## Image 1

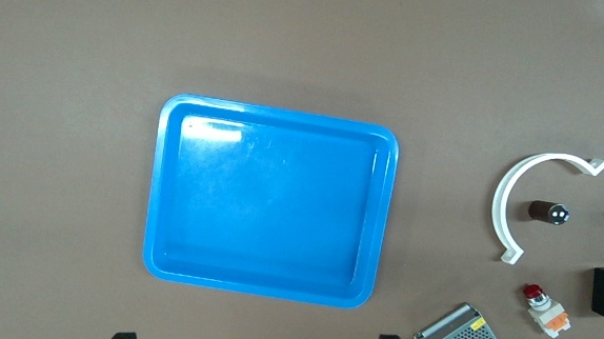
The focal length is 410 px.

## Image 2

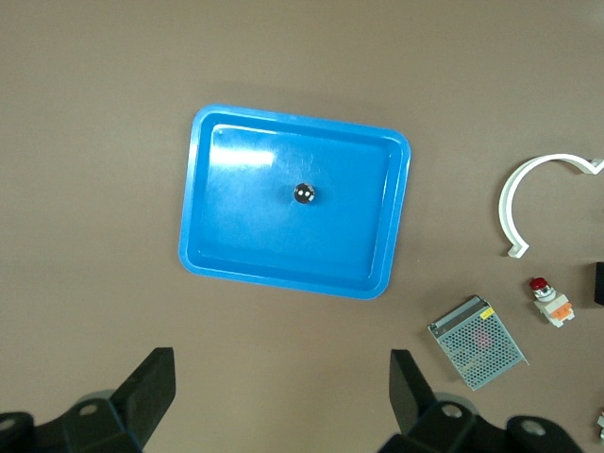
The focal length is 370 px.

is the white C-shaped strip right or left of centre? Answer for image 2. right
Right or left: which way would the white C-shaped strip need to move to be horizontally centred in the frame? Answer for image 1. left
